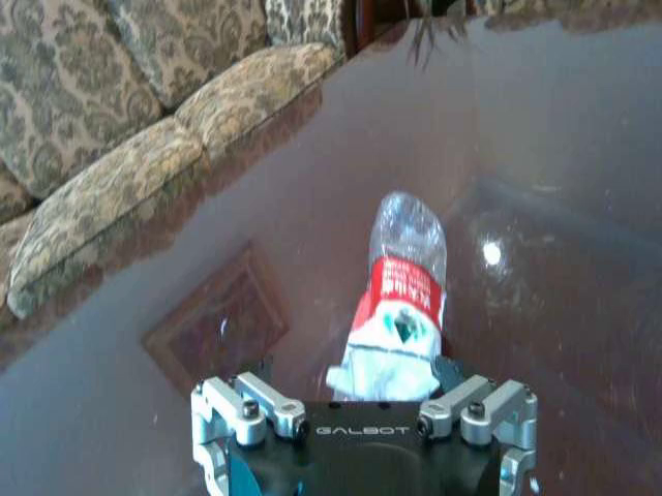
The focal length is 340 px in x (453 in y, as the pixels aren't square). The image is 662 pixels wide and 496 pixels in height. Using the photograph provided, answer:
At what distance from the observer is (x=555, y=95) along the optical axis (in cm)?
37.7

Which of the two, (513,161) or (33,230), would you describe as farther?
(33,230)

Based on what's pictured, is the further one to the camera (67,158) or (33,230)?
(67,158)

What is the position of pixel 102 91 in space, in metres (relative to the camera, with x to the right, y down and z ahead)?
(-0.859, -0.457, 1.243)

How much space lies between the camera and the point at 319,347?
27.5 cm

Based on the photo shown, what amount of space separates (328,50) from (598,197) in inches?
38.46

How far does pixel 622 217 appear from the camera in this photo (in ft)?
0.811

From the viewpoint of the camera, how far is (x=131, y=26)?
1.255m

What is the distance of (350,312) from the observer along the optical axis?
0.956ft

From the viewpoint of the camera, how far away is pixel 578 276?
0.762ft

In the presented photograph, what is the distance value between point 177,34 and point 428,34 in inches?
42.03

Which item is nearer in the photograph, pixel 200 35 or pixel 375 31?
pixel 375 31

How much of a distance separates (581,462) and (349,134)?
42.6 cm

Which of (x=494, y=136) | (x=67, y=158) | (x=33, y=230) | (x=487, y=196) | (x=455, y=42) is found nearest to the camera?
(x=487, y=196)

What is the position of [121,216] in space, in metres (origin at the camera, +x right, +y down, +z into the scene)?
(-0.551, -0.075, 0.869)

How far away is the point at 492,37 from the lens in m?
0.547

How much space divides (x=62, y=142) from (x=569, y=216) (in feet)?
5.009

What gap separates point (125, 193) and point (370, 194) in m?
0.779

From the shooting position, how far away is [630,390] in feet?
0.588

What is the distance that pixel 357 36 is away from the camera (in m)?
1.120

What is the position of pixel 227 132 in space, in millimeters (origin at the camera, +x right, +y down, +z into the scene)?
(-309, -266, 972)

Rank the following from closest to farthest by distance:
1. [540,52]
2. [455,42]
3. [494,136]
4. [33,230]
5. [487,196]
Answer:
[487,196]
[494,136]
[540,52]
[455,42]
[33,230]

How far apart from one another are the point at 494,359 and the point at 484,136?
0.773ft
